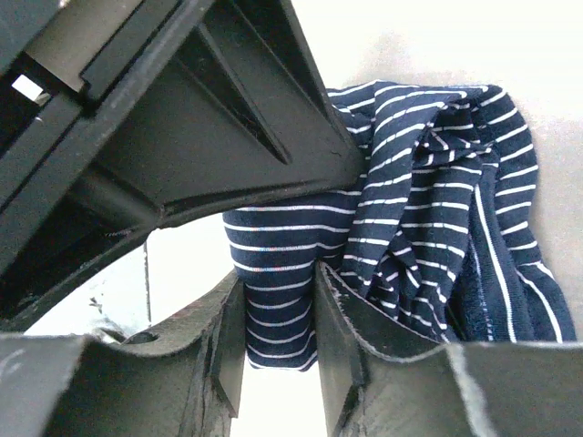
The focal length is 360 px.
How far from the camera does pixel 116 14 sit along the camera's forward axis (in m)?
0.064

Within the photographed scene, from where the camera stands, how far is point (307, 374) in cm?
18.1

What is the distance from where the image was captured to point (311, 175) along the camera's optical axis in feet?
0.371

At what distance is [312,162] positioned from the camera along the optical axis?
0.369 ft

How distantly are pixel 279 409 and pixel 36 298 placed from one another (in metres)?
0.165

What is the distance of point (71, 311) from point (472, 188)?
382mm

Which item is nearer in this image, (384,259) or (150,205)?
(150,205)

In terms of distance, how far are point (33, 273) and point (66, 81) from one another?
39 mm

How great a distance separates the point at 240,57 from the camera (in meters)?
0.087

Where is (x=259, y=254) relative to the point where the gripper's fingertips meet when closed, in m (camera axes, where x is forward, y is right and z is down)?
(-0.029, -0.007, -0.009)

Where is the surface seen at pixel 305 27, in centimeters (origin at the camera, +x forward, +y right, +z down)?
(15.0, 0.6, -8.2)

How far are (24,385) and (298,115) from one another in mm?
90

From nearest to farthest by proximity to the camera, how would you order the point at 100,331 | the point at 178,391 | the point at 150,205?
the point at 178,391 < the point at 150,205 < the point at 100,331

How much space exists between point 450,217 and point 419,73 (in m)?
0.052

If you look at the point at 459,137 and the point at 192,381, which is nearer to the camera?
the point at 192,381

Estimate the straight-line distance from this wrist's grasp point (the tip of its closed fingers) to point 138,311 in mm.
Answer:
182

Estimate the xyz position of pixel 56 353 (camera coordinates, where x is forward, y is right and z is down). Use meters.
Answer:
(0.033, -0.022, 0.012)

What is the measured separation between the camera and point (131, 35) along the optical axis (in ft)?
0.212

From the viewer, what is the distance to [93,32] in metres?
0.062

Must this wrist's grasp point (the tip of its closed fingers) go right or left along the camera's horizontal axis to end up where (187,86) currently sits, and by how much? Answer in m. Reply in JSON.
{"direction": "left", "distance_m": 0.020}

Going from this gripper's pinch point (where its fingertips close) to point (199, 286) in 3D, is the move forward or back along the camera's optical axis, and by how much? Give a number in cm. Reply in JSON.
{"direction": "forward", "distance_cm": 7.7}

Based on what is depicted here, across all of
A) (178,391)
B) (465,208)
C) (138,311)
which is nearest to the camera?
(178,391)

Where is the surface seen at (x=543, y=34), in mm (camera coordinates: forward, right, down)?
(102, 73, -54)

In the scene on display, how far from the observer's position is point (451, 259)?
4.47 inches

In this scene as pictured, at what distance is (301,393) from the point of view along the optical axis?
0.608 feet

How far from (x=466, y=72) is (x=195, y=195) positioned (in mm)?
95
